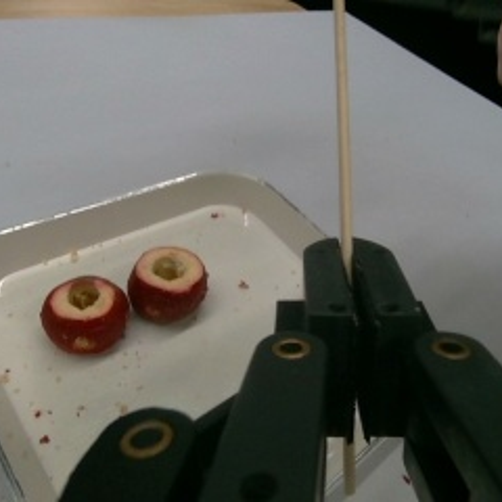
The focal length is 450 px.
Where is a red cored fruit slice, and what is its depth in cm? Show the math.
Position in the image: (86, 308)
Edge pixels: (84, 277), (84, 352)
Apparent span = 352 - 277 = 75 px
Real span ≈ 2.8 cm
Distance from the camera = focal length × real span / apparent span = 450 × 2.8 / 75 = 16.8 cm
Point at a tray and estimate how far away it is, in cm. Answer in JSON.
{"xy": [49, 394], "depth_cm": 15.4}
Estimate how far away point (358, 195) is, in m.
0.289
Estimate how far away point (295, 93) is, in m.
0.372
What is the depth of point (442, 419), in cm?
6.0
